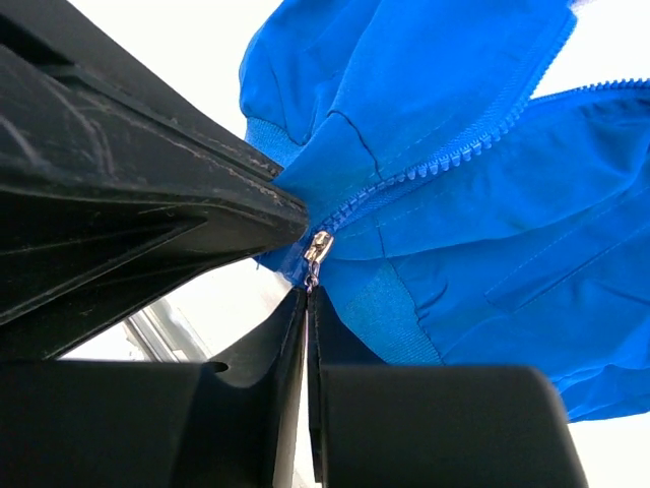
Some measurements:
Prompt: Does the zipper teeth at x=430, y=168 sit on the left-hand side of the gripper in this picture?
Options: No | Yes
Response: No

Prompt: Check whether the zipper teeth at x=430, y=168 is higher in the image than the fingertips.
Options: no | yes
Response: yes

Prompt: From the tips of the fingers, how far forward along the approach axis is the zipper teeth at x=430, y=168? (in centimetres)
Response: 1.0 centimetres

